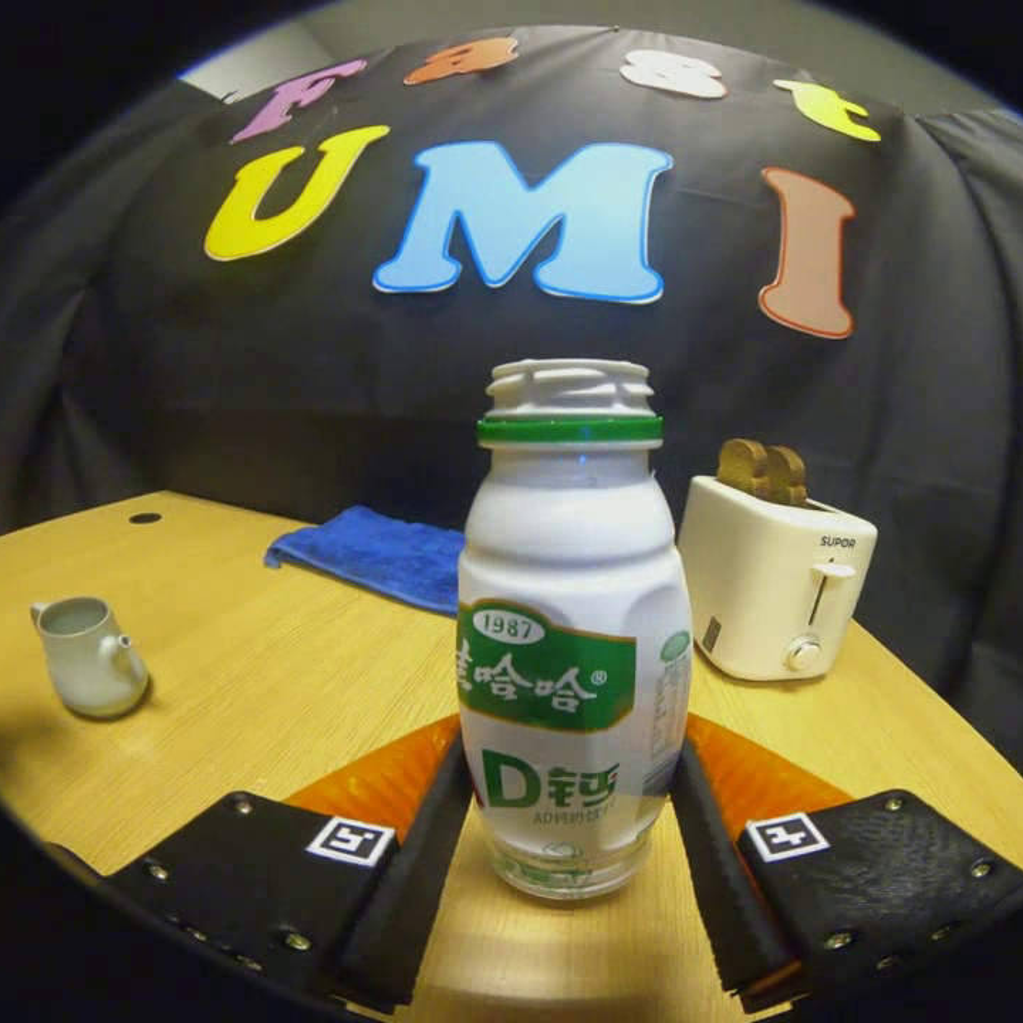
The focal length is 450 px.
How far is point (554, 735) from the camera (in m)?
0.09
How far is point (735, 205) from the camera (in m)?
0.42
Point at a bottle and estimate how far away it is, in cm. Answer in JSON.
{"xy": [570, 625], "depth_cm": 8.1}
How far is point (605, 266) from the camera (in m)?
0.45
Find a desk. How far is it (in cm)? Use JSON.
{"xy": [280, 682], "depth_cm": 25.1}
